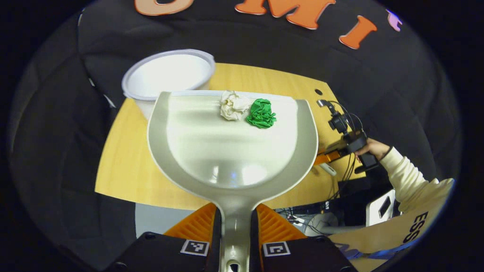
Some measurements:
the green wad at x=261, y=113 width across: 4 centimeters
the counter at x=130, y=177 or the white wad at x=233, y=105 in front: the white wad
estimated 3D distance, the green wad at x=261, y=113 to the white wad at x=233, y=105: 4 centimeters
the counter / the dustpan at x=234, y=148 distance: 40 centimeters
